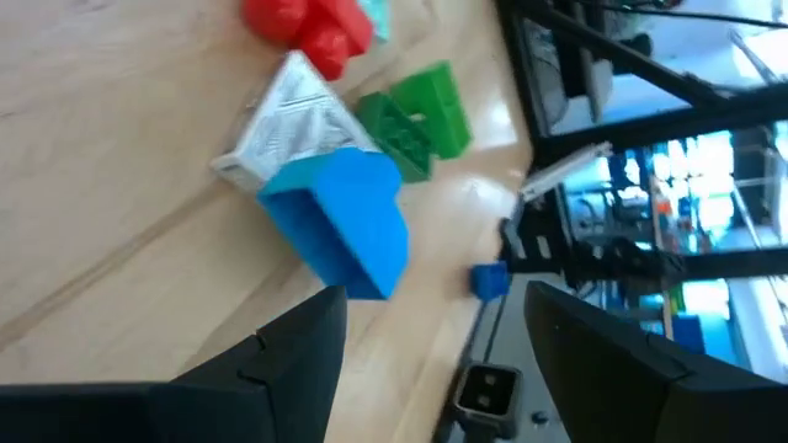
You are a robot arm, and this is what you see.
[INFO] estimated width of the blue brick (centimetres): 5.9
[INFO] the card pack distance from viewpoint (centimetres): 17.4
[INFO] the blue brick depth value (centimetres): 14.9
